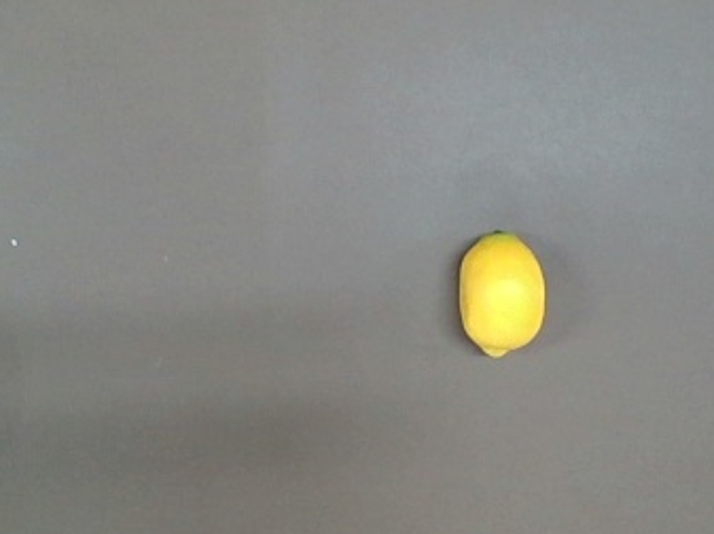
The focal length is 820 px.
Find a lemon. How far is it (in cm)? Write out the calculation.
Pixel: (498, 293)
Edges: (503, 232), (503, 354)
Size in the image = 354 − 232 = 122 px
Real size ≈ 9.0 cm
Depth = focal length × real size / size in the image = 820 × 9.0 / 122 = 60.5 cm
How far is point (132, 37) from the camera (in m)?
0.61
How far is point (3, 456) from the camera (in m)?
0.65
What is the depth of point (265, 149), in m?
0.62
